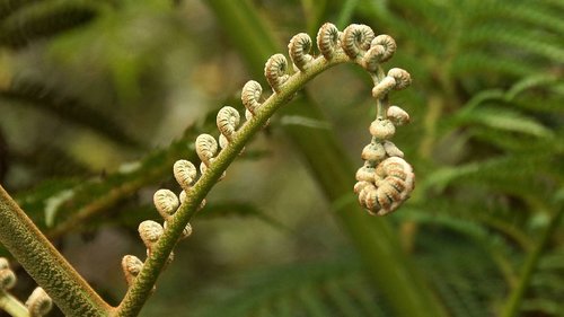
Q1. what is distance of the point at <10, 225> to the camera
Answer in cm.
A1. ~56.8 centimeters

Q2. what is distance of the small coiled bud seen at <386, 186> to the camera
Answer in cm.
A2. ~52.0 centimeters

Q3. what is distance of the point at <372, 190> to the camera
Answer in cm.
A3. ~52.7 centimeters

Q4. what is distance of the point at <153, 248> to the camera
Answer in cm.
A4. ~58.1 centimeters

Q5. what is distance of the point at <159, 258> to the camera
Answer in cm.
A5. ~58.1 centimeters

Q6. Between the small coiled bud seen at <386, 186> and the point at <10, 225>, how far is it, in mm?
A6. ~145 millimeters

